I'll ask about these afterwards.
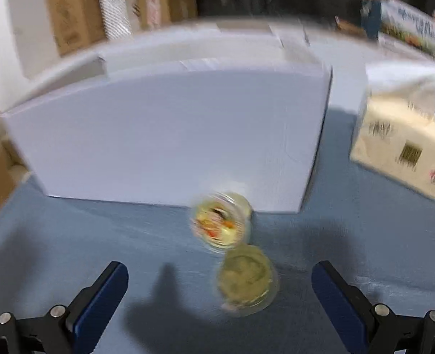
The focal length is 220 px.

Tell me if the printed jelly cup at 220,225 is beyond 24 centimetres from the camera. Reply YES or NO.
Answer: NO
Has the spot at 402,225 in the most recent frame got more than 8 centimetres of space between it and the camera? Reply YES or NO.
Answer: YES
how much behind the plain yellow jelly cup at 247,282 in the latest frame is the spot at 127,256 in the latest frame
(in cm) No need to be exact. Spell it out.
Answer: four centimetres
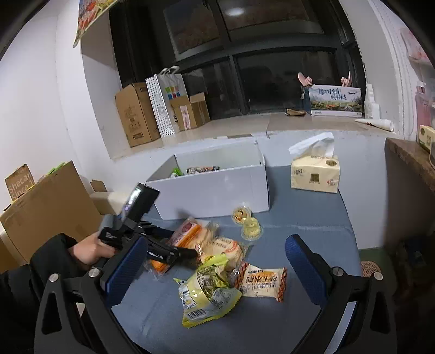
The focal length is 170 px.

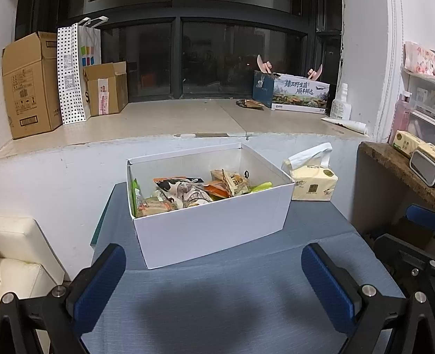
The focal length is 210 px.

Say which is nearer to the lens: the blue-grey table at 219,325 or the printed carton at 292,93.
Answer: the blue-grey table
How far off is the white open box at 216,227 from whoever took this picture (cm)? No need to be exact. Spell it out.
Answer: thirty-four centimetres
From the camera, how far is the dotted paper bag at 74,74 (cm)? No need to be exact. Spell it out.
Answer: fifty-nine centimetres
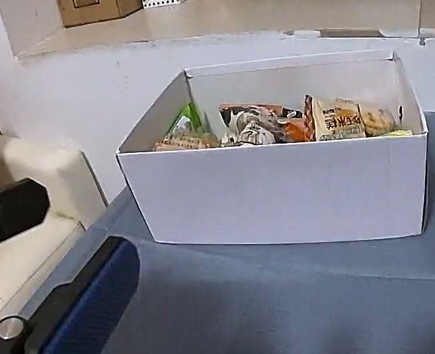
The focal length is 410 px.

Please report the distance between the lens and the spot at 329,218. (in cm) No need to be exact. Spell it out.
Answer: thirty-seven centimetres
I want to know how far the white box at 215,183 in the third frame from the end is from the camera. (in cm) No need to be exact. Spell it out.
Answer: thirty-six centimetres
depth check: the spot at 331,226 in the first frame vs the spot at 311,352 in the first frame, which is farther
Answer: the spot at 331,226 in the first frame
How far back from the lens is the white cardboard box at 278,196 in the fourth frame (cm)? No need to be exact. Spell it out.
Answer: thirty-seven centimetres
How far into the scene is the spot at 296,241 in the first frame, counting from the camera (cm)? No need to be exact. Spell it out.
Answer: sixteen centimetres
